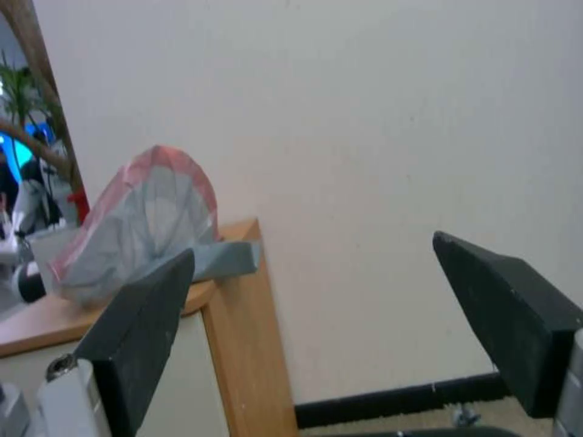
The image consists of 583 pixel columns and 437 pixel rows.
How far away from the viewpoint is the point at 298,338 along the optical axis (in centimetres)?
75.1

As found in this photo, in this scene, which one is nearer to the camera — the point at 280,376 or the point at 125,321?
the point at 125,321

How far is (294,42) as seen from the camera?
1.992 feet

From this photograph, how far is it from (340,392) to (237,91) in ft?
2.02

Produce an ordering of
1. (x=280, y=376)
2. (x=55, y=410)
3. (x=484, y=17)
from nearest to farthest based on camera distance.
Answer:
1. (x=55, y=410)
2. (x=484, y=17)
3. (x=280, y=376)

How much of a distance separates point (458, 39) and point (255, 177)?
461 mm

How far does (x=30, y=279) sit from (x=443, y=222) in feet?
5.34

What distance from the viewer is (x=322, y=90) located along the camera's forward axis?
24.45 inches

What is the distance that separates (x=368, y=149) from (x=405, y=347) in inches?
14.78

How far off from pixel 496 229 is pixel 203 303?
62.1cm

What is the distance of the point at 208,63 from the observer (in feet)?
2.08

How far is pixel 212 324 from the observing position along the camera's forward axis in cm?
38.9

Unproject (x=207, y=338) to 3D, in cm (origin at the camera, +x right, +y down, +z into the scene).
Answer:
(-11.2, 11.7, 39.3)

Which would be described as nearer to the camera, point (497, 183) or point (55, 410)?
point (55, 410)

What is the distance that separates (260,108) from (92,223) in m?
0.38

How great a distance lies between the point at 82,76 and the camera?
670mm

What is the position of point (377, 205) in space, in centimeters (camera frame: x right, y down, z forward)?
(19.0, -2.6, 65.8)

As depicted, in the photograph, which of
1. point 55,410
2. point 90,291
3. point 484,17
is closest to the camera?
point 55,410

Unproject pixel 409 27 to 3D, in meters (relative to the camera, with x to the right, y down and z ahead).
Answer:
(0.230, -0.287, 0.578)

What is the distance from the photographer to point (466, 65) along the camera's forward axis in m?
0.58

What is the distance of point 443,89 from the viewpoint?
594mm

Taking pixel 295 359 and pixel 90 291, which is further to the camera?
pixel 295 359

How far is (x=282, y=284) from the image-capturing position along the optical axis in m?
0.72
